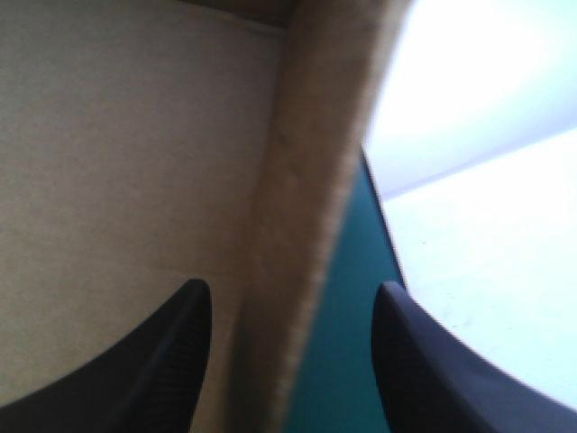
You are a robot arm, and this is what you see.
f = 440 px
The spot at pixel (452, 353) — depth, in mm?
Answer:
84 mm
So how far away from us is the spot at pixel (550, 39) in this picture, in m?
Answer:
0.267 m
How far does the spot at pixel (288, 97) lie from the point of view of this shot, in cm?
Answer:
16.3 cm
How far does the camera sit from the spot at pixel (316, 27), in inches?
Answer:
6.3 in
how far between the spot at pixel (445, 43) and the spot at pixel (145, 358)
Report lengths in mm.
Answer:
247 mm
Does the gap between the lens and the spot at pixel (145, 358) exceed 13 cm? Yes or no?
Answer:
no
